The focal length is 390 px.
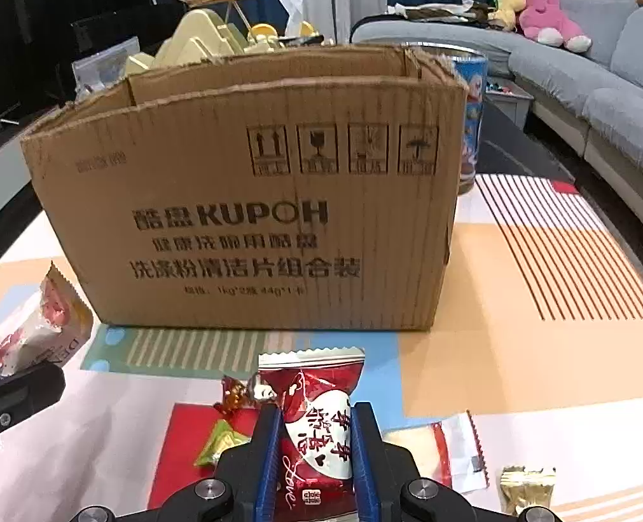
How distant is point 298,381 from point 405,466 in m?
0.046

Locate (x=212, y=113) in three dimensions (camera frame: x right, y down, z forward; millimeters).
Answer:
(-46, -65, 157)

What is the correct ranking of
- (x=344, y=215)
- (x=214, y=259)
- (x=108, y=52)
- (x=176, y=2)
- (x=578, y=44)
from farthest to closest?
(x=176, y=2)
(x=578, y=44)
(x=108, y=52)
(x=214, y=259)
(x=344, y=215)

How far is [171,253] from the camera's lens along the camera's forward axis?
20.8 centimetres

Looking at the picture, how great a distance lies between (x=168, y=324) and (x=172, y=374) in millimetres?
38

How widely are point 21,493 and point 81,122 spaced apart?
0.219m

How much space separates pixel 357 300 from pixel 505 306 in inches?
4.52

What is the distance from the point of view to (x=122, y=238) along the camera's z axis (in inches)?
7.97

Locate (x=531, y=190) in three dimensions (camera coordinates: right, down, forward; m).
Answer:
(0.229, -0.084, 0.384)

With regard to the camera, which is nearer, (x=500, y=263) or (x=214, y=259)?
(x=214, y=259)

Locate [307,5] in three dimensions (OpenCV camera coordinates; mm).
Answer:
(-81, -1679, 2162)

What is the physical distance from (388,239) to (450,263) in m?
0.122

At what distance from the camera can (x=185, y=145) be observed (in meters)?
0.167

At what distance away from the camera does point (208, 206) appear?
0.615 feet

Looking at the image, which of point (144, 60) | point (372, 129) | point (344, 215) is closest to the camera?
point (372, 129)

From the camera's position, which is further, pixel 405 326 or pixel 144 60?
pixel 144 60

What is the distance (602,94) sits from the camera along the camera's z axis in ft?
2.922

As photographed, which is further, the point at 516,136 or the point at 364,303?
the point at 516,136

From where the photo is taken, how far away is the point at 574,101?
104.2 cm

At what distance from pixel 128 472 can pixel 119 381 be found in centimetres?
6.7

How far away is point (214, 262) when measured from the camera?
211mm

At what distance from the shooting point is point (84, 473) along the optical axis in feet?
0.561

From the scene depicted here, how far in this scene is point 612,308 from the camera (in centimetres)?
24.6
